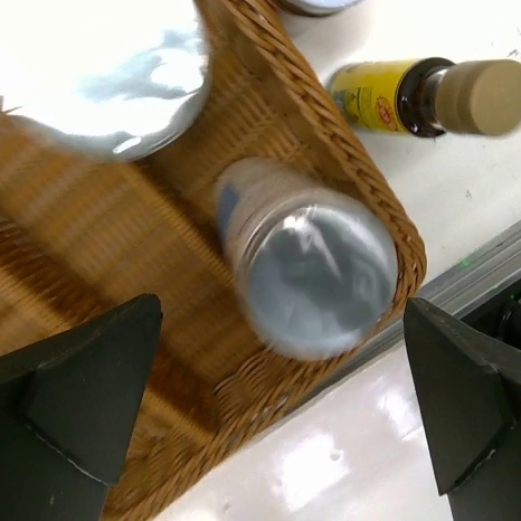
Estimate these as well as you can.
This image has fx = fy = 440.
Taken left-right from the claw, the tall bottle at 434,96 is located 63 mm right.
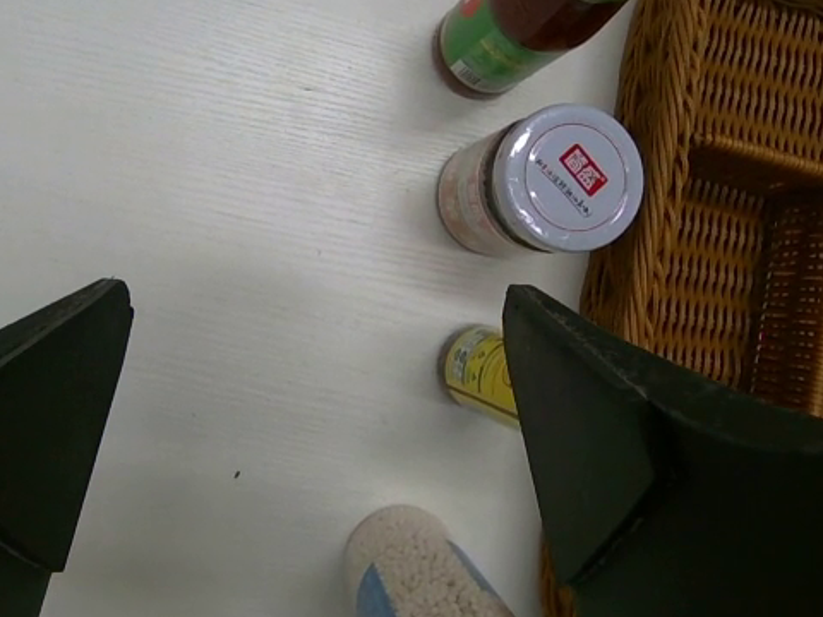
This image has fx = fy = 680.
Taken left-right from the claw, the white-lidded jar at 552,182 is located 91 mm right.
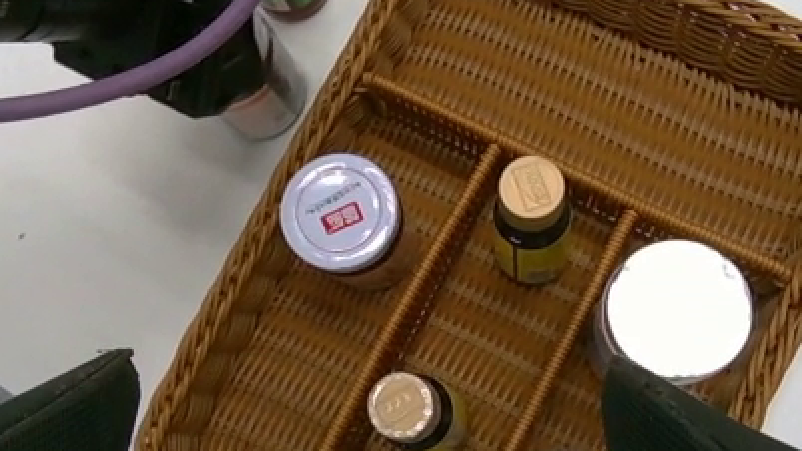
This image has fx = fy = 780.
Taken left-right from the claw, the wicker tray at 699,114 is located 186 mm right.
